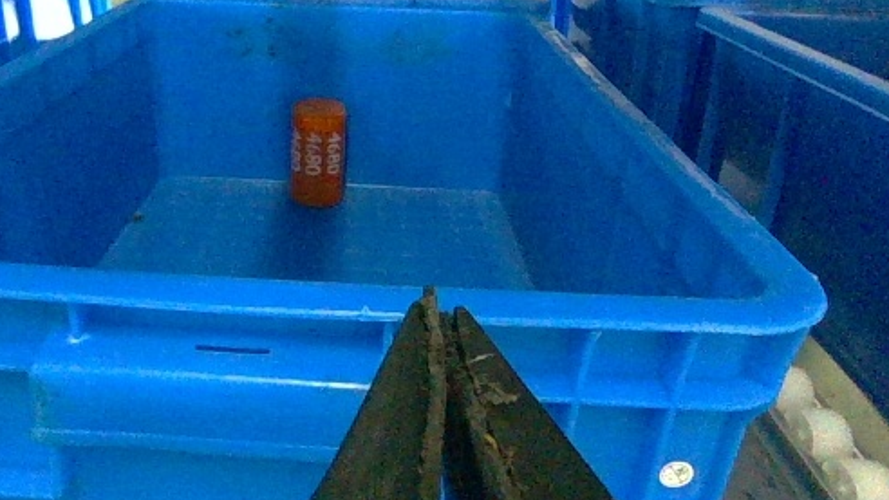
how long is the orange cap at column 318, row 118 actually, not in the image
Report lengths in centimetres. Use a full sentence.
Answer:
The object referred to as the orange cap at column 318, row 118 is roughly 8.7 centimetres long.
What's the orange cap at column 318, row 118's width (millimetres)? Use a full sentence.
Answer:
The span of the orange cap at column 318, row 118 from edge to edge is 41 millimetres.
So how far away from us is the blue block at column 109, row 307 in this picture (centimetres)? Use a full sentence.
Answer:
The distance between the lens and the blue block at column 109, row 307 is 19.6 centimetres.
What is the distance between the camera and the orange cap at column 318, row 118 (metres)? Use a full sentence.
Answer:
Looking through the camera, the orange cap at column 318, row 118 is about 0.560 metres away.
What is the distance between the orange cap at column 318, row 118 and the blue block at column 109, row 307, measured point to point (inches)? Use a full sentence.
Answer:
The estimated distance from the blue block at column 109, row 307 to the orange cap at column 318, row 118 is 14.7 inches.
